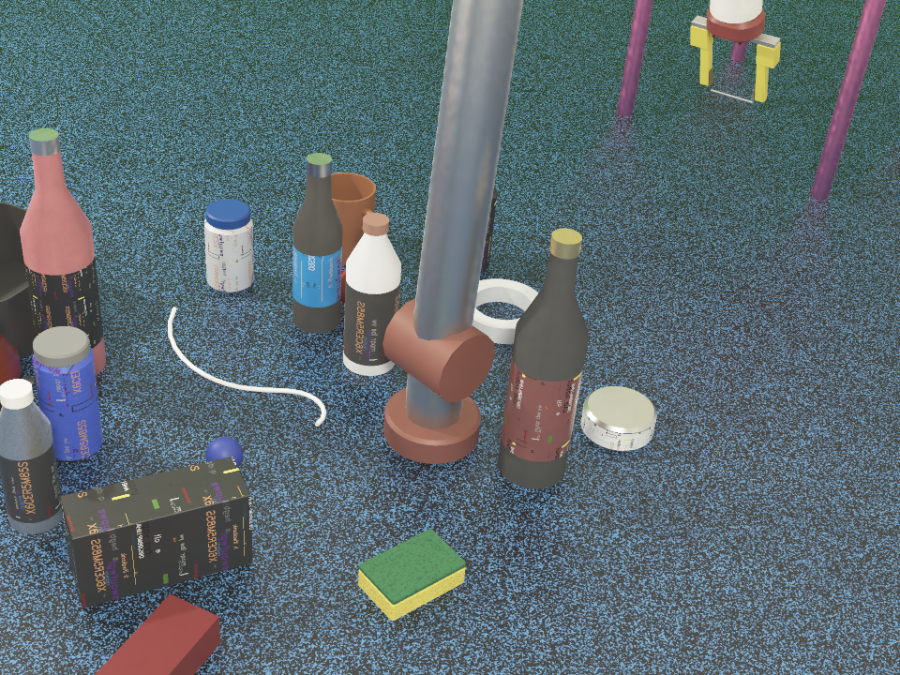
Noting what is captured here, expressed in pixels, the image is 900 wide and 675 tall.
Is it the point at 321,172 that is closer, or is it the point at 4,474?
the point at 4,474

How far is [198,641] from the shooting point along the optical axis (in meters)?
1.100

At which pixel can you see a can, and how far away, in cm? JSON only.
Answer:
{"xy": [619, 418], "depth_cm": 140.4}

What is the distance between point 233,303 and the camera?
1.590 metres

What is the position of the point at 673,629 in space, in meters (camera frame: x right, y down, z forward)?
(0.218, 0.285, 1.201)

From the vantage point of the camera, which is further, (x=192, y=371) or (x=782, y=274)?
(x=782, y=274)

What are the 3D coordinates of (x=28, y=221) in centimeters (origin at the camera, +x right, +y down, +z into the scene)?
(-45.5, -12.5, 132.8)

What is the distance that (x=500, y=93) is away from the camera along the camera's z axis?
3.776 ft

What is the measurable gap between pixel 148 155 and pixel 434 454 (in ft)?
2.659

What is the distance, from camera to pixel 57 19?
2.287 meters

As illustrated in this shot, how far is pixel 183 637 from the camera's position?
110.0 centimetres

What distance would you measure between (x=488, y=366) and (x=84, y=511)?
1.476 ft

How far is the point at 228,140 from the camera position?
1.952 metres

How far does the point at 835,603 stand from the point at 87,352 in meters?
0.806

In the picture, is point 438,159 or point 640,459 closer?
point 438,159

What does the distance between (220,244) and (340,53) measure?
0.814m

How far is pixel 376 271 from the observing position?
1.406 meters

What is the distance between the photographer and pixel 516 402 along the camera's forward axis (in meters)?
1.296
